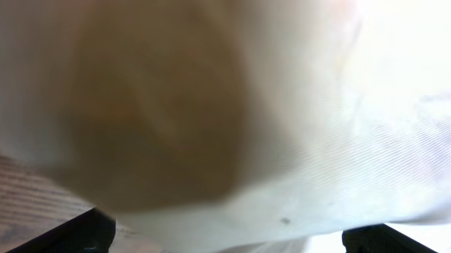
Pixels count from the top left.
Is the beige cloth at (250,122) to the gripper's left or to its right? right
If the gripper moves 9 cm in the direction it points, is it still short of the beige cloth, or not? No
